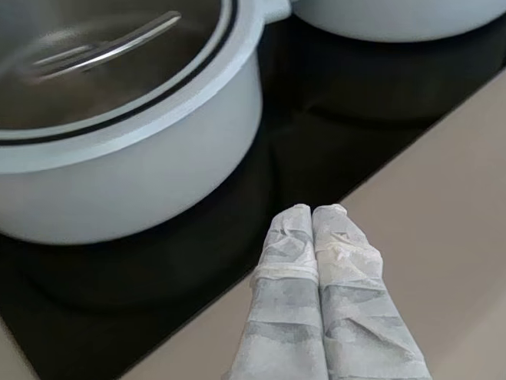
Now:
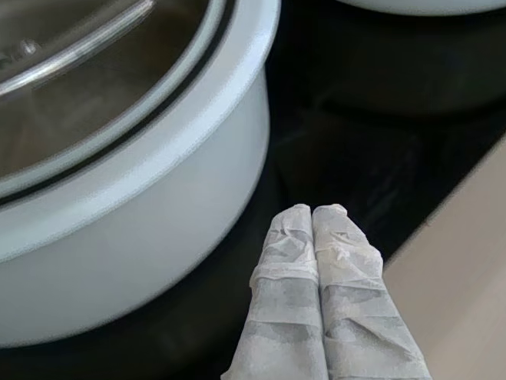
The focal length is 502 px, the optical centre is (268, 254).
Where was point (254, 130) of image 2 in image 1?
[246, 110]
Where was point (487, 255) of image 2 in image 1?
[408, 207]
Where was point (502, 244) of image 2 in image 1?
[420, 200]
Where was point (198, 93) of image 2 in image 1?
[204, 76]
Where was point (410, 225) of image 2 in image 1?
[356, 185]
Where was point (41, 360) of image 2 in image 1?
[89, 256]
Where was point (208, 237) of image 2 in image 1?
[209, 181]
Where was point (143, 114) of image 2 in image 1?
[169, 86]
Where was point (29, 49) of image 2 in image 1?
[97, 56]
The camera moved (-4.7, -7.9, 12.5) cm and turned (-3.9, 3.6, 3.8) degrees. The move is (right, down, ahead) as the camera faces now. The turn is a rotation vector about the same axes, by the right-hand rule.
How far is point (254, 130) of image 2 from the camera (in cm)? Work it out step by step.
In image 1: (246, 110)
Lens distortion: small
Corrected for the turn = (246, 110) rotated by (3.9, -3.6, -3.8) degrees = (202, 74)
Parallax in y = 74 - 130 = -56 px
Pixels from centre = 74 - 254 = -180 px
Depth = (focal length * move down - pixels from centre * move ahead) / parallax = (502 * (-7.9) - (-180) * 12.5) / (-56) = (-3965.8 - (-2250)) / (-56) = -1715.8 / (-56) = 30.6 cm
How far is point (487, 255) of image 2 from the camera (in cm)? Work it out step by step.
In image 1: (408, 207)
Lens distortion: small
Corrected for the turn = (408, 207) rotated by (3.9, -3.6, -3.8) degrees = (371, 165)
Parallax in x = 371 - 487 = -116 px
Pixels from centre = 371 - 268 = 103 px
Depth = (focal length * move right - pixels from centre * move ahead) / parallax = (502 * (-4.7) - 103 * 12.5) / (-116) = (-2359.4 - 1287.5) / (-116) = -3646.9 / (-116) = 31.4 cm
